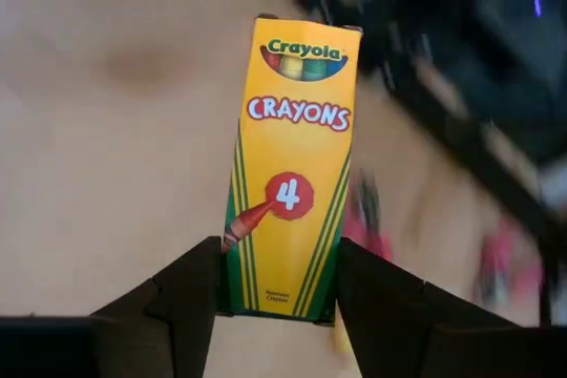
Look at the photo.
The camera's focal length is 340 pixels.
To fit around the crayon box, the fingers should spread 4 cm.
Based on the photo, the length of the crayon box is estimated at 10 cm.
